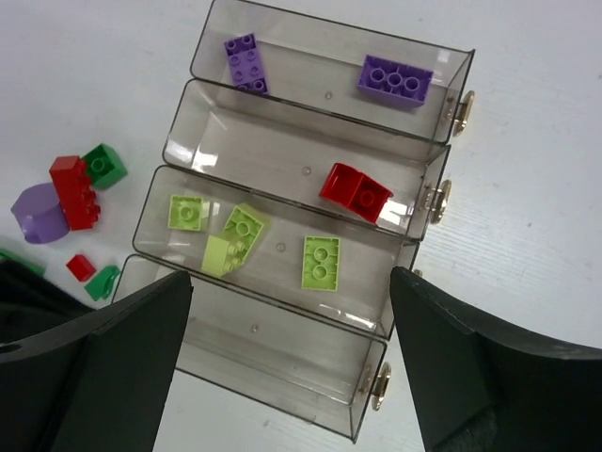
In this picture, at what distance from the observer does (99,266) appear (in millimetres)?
377

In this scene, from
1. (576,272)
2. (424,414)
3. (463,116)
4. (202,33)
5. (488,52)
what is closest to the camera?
(424,414)

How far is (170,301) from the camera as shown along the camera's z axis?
126 millimetres

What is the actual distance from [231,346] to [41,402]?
30.5 cm

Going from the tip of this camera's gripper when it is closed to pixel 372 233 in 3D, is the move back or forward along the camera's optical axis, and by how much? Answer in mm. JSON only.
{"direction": "forward", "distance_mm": 202}

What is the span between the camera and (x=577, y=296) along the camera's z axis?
33.0cm

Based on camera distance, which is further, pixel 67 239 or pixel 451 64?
pixel 67 239

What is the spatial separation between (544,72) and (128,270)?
0.447 metres

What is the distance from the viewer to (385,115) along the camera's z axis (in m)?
0.359

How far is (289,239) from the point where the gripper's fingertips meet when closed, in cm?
21.0

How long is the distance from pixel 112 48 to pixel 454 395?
45.3cm

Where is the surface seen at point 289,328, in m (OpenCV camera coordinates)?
(-0.013, 0.094, 0.353)

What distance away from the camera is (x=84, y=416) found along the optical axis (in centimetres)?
7.7

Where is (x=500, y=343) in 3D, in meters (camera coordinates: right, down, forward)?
(0.039, 0.023, 0.073)

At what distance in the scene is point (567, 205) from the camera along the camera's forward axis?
0.336m

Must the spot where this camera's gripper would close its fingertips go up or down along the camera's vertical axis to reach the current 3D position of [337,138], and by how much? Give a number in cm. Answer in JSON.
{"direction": "up", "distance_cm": 10.6}

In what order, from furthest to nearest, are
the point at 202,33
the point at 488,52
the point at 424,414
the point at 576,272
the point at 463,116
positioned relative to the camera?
the point at 202,33 → the point at 488,52 → the point at 576,272 → the point at 463,116 → the point at 424,414

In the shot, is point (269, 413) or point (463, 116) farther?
point (269, 413)

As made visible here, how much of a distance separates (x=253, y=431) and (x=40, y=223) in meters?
0.272

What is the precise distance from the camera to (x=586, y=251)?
0.332 metres

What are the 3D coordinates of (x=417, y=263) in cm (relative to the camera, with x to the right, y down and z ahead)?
(10.6, 3.2, 34.6)

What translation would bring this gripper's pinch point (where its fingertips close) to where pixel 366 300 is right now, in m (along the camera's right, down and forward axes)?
(0.065, 0.048, 0.199)

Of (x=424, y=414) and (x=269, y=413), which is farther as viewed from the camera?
(x=269, y=413)

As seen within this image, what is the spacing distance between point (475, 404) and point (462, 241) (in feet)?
0.955

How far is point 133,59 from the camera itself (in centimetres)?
38.9

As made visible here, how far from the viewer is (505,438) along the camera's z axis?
0.069 metres

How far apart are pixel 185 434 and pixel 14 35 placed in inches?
18.20
